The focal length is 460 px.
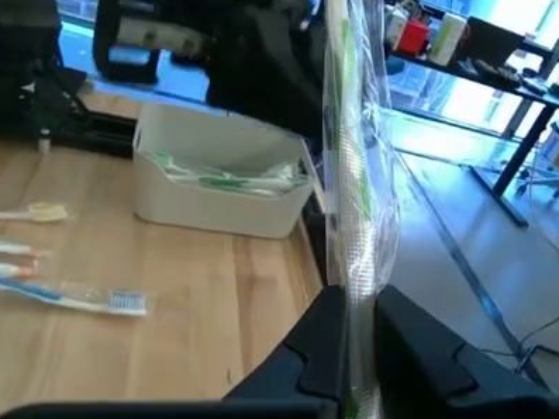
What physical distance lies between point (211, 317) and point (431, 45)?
7.035 ft

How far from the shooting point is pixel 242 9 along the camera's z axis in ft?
0.754

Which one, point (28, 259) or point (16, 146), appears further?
point (16, 146)

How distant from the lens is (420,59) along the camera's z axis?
2146 millimetres

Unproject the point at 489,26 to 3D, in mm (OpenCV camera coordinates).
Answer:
(1087, -951, 2276)

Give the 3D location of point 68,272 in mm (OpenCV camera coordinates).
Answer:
(-183, 55, 412)

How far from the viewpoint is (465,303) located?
78.61 inches

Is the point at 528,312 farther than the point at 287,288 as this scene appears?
Yes

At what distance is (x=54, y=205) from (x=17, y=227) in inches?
1.54

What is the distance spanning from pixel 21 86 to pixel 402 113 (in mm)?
3619

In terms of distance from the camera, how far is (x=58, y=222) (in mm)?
459

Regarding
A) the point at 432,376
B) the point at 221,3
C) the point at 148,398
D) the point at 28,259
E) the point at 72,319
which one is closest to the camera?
the point at 432,376

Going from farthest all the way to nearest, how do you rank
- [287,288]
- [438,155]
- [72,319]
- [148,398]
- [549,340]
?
[438,155], [549,340], [287,288], [72,319], [148,398]

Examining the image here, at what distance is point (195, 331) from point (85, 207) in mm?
192

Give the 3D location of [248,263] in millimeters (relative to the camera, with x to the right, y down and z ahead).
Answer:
(-31, 58, 487)

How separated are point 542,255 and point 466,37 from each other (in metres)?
1.365

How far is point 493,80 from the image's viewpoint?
7.549 ft

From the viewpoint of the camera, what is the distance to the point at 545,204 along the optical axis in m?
3.287

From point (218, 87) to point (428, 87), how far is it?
3.834m

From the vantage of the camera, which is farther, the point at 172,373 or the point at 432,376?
the point at 172,373

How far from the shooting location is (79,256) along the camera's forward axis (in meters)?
0.431

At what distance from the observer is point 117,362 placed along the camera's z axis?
35.1 cm

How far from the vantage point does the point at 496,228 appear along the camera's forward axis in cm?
273.5
